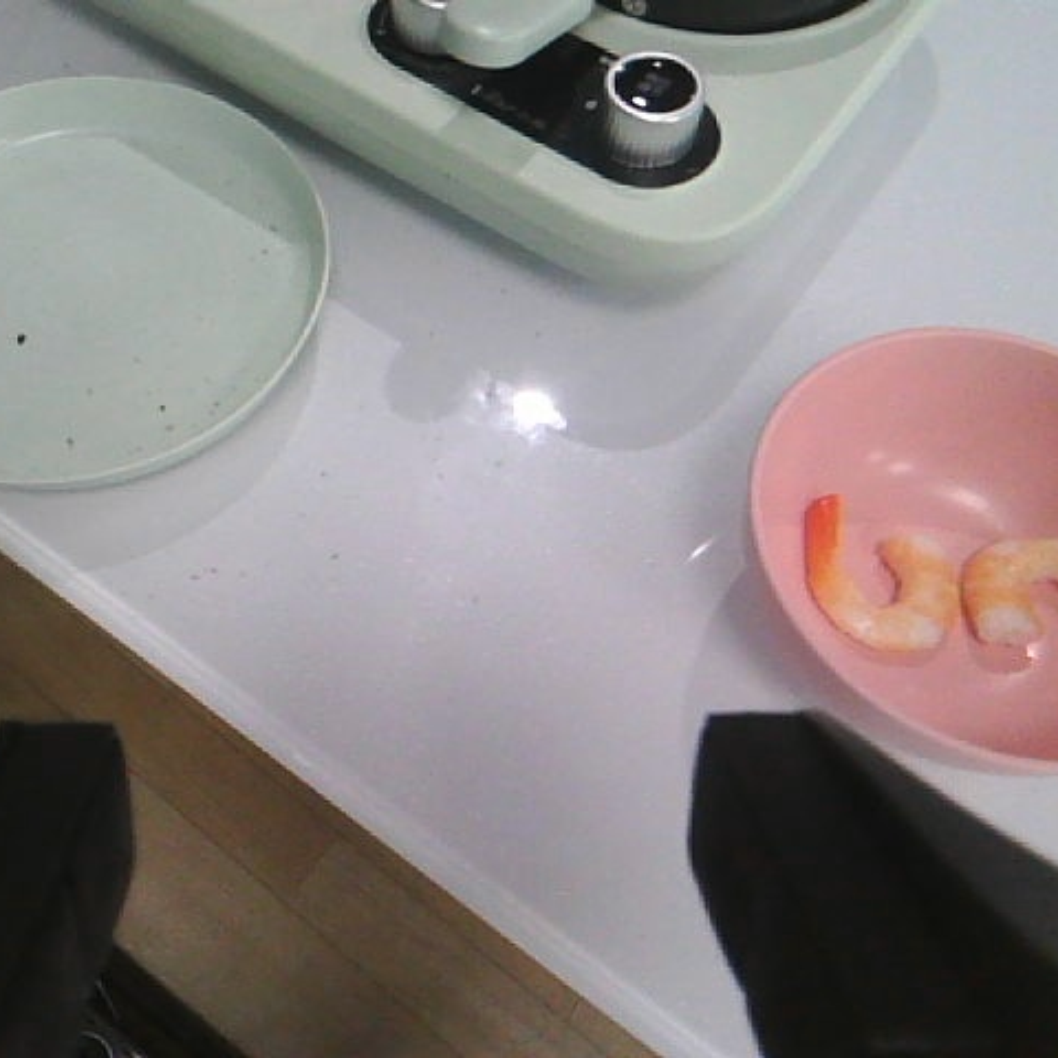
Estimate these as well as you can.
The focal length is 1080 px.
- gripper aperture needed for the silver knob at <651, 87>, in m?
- About 0.030 m across.
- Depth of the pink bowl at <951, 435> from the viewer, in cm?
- Somewhere near 34.4 cm.
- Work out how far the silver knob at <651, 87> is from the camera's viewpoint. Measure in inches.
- About 13.5 in from the camera.
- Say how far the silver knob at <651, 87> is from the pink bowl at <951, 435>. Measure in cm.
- 14.4 cm
